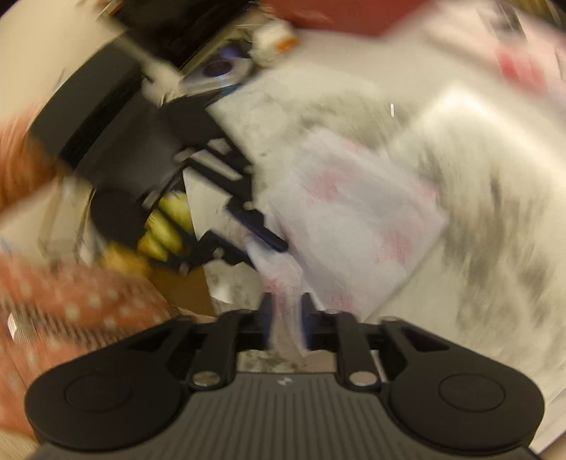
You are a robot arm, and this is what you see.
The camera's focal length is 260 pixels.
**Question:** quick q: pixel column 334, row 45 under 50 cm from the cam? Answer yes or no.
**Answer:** Yes.

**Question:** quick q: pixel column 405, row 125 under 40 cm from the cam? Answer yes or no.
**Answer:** Yes.

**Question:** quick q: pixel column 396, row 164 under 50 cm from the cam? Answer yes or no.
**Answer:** Yes.

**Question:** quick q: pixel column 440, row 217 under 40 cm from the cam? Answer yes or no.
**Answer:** Yes.

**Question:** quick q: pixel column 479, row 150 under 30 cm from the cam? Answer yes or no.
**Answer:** Yes.

